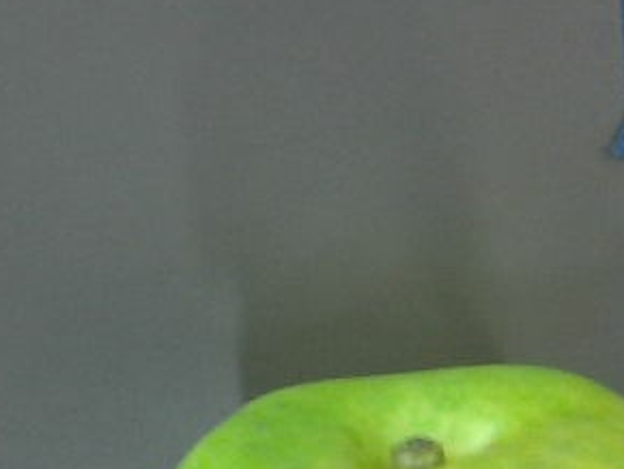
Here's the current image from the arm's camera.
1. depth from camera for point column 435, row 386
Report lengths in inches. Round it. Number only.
6
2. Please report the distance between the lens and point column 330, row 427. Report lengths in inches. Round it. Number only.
6
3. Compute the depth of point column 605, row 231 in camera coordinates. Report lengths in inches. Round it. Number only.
6
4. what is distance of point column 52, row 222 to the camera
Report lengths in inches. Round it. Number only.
7
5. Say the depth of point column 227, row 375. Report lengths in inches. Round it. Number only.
7
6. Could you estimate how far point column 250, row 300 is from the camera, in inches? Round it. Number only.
7
